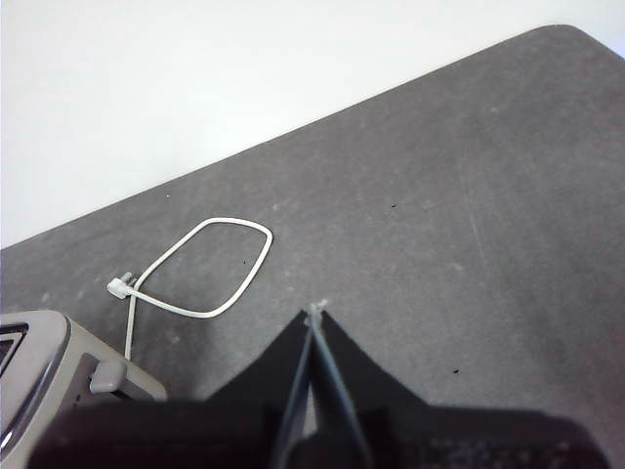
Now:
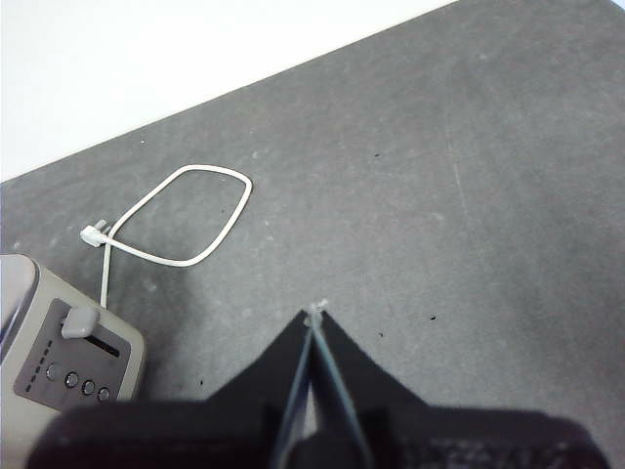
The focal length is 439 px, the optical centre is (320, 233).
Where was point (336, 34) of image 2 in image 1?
[351, 92]
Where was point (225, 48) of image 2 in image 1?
[246, 108]
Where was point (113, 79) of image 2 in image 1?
[142, 139]
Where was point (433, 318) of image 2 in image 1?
[456, 371]
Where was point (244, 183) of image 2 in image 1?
[265, 234]
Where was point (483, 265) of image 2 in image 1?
[505, 316]
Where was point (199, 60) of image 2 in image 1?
[223, 119]
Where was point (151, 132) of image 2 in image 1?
[176, 186]
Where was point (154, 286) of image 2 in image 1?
[177, 338]
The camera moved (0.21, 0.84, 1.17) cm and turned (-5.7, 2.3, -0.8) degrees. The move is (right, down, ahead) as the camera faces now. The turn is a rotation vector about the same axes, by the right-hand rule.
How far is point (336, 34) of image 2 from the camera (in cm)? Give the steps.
Same point in image 1: (351, 92)
Lens distortion: small
Without the rotation = (351, 92) rotated by (5.7, -2.3, 0.8) degrees = (337, 43)
Disparity in y = 43 - 34 = 9 px, too small to triangulate
Estimated depth ≈ 73.6 cm
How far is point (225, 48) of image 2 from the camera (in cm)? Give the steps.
Same point in image 1: (246, 108)
Lens distortion: small
Without the rotation = (246, 108) rotated by (5.7, -2.3, 0.8) degrees = (227, 57)
Disparity in y = 57 - 48 = 9 px, too small to triangulate
Estimated depth ≈ 72.4 cm
